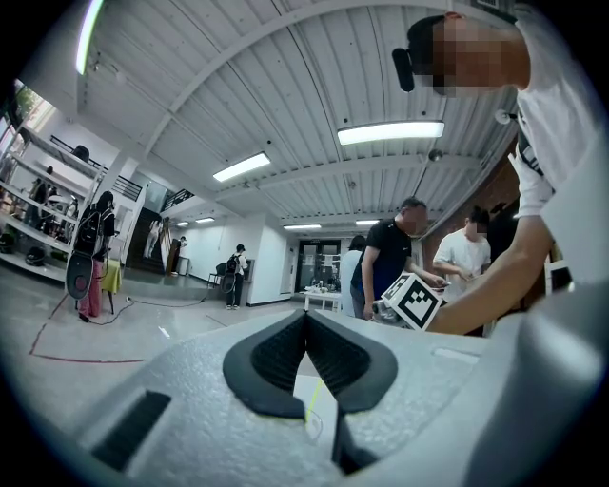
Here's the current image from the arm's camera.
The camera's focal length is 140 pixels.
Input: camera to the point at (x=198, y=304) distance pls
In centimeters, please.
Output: 285.6 cm
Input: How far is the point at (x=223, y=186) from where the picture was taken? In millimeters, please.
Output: 3281 mm
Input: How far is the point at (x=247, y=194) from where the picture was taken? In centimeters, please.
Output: 357.3 cm
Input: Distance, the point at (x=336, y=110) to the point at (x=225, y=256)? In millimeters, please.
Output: 4787 mm
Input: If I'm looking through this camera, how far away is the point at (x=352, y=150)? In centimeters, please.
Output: 202.9 cm
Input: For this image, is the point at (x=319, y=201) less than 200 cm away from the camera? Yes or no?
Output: No
